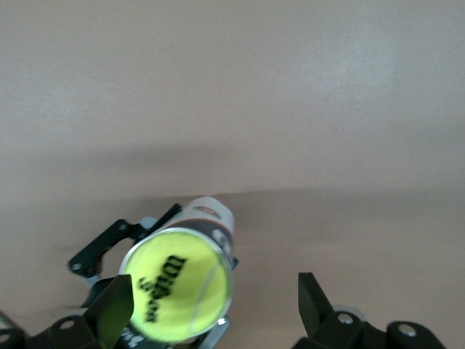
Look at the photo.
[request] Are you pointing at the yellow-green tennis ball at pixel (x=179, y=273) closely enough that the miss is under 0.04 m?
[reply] yep
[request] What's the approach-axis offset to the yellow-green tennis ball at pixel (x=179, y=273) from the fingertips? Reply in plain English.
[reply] Looking down the gripper's axis, the fingertips are behind the yellow-green tennis ball at pixel (x=179, y=273) by 0.026 m.
